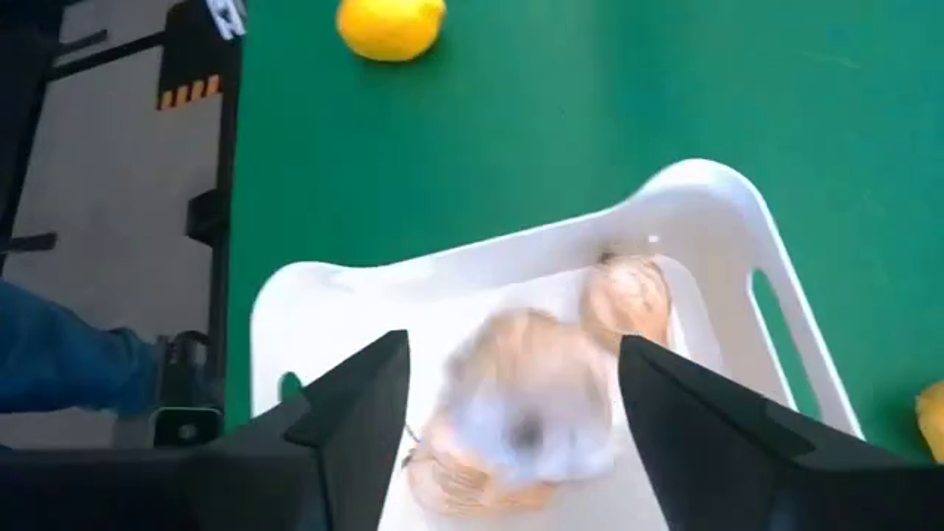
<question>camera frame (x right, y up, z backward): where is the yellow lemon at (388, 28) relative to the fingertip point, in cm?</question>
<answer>(-6.3, 16.4, -18.1)</answer>
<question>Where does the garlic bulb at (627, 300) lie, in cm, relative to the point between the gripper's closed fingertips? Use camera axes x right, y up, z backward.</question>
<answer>(5.3, 0.5, -9.0)</answer>
